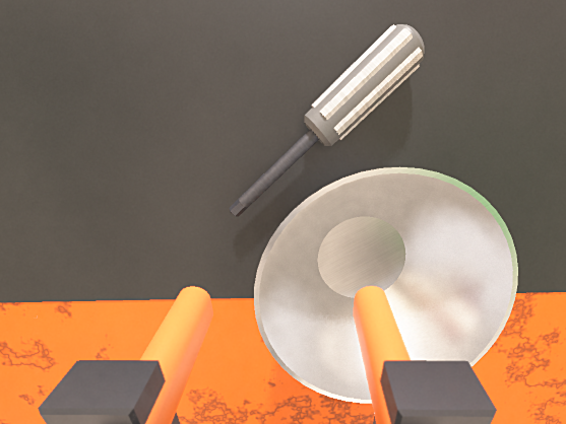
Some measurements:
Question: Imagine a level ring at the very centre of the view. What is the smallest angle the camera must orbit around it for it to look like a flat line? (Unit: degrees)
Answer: 76°.

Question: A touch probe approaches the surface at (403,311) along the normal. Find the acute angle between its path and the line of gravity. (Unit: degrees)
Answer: 51°.

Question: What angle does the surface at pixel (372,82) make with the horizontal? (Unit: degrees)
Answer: 8°.

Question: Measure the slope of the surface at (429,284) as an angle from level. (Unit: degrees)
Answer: 51°.

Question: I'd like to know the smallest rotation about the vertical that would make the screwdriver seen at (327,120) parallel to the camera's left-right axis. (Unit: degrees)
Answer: 44°.

